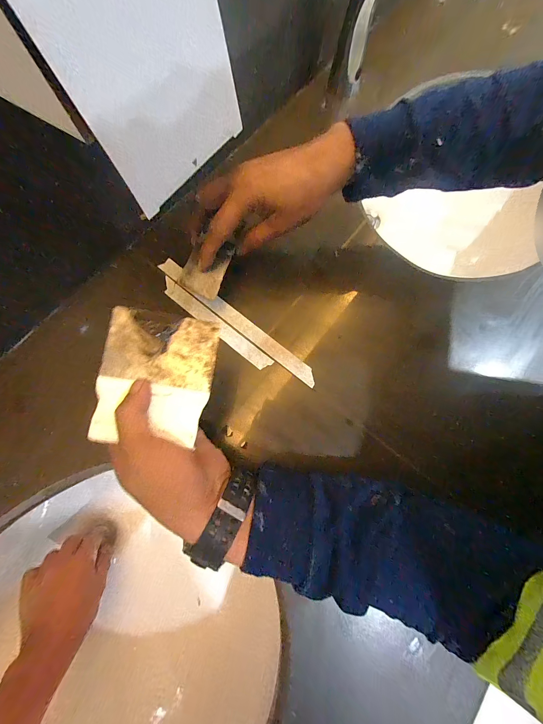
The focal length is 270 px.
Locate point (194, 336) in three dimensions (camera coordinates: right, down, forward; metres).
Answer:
(-0.066, -0.022, 0.231)

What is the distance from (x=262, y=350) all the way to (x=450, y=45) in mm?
1213

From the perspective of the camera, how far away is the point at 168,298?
1.110ft

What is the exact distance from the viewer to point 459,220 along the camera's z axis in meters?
0.54

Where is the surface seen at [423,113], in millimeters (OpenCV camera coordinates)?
(132, -217, 231)

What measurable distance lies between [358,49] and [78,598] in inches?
33.81

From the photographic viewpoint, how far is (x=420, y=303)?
35.8 centimetres

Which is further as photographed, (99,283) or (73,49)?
(99,283)

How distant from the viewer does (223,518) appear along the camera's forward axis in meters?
0.20

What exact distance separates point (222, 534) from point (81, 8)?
30.0 centimetres

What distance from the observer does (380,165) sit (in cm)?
25.4

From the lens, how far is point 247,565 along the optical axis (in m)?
0.20

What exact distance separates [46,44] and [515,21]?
1.34m

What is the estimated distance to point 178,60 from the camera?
0.17 meters

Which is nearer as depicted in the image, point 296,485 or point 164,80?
point 164,80

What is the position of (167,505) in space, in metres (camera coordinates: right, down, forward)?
(-0.074, 0.102, 0.196)

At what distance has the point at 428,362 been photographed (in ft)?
1.12

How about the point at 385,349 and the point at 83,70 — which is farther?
the point at 385,349

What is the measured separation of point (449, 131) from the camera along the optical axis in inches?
9.18

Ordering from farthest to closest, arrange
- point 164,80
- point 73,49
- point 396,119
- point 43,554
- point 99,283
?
point 43,554 → point 99,283 → point 396,119 → point 164,80 → point 73,49

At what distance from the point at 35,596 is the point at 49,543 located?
6.2 cm

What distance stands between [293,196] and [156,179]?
124 mm

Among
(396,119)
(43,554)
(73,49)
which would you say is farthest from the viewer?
(43,554)
